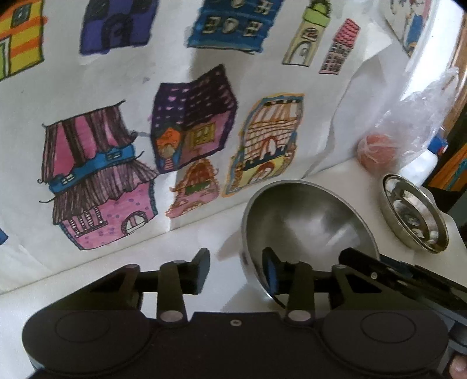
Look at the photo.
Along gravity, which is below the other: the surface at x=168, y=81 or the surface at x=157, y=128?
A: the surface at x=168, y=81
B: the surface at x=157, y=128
B
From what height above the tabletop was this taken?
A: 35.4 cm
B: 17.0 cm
B
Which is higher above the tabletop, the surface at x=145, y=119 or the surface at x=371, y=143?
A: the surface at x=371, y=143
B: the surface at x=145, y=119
B
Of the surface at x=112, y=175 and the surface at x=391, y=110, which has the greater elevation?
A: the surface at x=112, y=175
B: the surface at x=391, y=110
B
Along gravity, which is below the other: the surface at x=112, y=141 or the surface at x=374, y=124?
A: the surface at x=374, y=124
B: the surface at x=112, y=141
A
